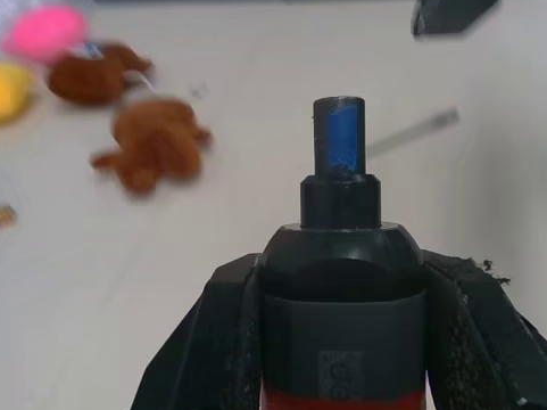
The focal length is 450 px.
<question>distance from camera to the spot at (357, 260)?
1: 4 cm
2: 33 cm
3: 16 cm
4: 8 cm</question>
<answer>4: 8 cm</answer>
<question>Please tell me the depth of the spot at (198, 178) as seen from the camera.
1: 19 cm
2: 39 cm
3: 162 cm
4: 79 cm</question>
<answer>2: 39 cm</answer>
<question>What's the as-the-crow-flies distance from the spot at (353, 256) to the spot at (124, 169)?
1: 32 cm
2: 49 cm</question>
<answer>1: 32 cm</answer>
